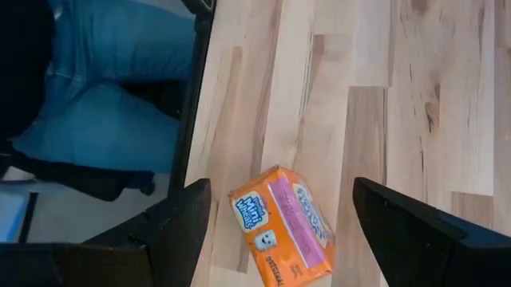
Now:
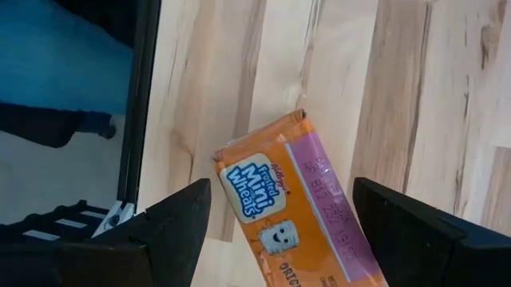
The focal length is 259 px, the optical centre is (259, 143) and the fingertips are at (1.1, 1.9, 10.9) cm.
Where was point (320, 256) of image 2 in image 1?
[289, 251]
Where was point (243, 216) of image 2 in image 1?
[245, 228]
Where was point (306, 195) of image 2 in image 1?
[280, 214]
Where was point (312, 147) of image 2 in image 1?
[281, 185]
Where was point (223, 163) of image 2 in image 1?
[234, 197]
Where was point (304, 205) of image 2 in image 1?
[279, 220]
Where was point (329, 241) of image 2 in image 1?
[294, 242]
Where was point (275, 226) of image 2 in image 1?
[263, 233]
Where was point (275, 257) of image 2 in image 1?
[263, 253]
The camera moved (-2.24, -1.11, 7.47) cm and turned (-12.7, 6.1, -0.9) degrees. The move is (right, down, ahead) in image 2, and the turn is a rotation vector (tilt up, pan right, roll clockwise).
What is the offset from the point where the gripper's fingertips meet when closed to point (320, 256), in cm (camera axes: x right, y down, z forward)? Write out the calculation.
Same point in image 1: (289, 251)
Lens distortion: small
With the camera's turn undone = (289, 251) rotated by (12.7, -6.1, 0.9) degrees = (259, 188)
Parallax in y = 188 - 256 = -68 px
Pixels from centre = 188 - 143 = 45 px
Depth = (focal length * move down - pixels from centre * move ahead) / parallax = (259 * (-1.11) - 45 * 7.47) / (-68) = (-287.49 - 336.15) / (-68) = -623.64 / (-68) = 9.2 cm
Right of the camera = (x - centre x) * depth / focal length = (320 - 259) * 9.2 / 259 = 2.2 cm
Down from the camera = (y - centre y) * depth / focal length = (256 - 143) * 9.2 / 259 = 4.0 cm
Offset = (right, down, depth) - fingertips = (2.2, 4.0, 9.2) - (1.1, 1.9, 10.9) = (1.1, 2.1, -1.7) cm
Is that point where the fingertips would close? maybe
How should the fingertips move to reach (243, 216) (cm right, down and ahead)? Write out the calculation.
Same point in image 1: (245, 228)
Lens distortion: small
With the camera's turn undone = (245, 228) rotated by (12.7, -6.1, 0.9) degrees = (217, 168)
Parallax in y = 168 - 216 = -48 px
Pixels from centre = 168 - 143 = 25 px
Depth = (focal length * move down - pixels from centre * move ahead) / parallax = (259 * (-1.11) - 25 * 7.47) / (-48) = (-287.49 - 186.75) / (-48) = -474.24 / (-48) = 9.9 cm
Right of the camera = (x - centre x) * depth / focal length = (243 - 259) * 9.9 / 259 = -0.6 cm
Down from the camera = (y - centre y) * depth / focal length = (216 - 143) * 9.9 / 259 = 2.8 cm
Offset = (right, down, depth) - fingertips = (-0.6, 2.8, 9.9) - (1.1, 1.9, 10.9) = (-1.7, 0.9, -1.0) cm
Is that point where the fingertips would close? yes
